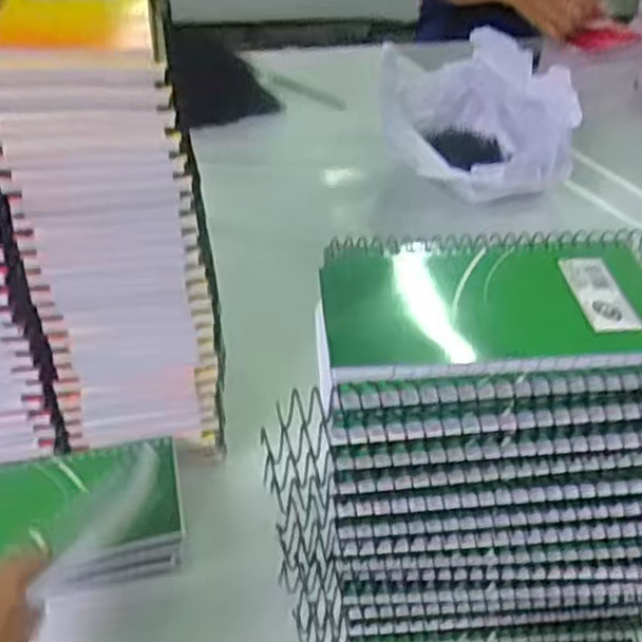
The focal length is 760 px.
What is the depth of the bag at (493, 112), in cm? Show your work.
Edge pixels: (381, 114), (582, 114)
Actual size: about 23.2 cm
Apparent size = 582 - 381 = 201 px
Depth = focal length * actual size / apparent size = 760 * 23.2 / 201 = 87.7 cm
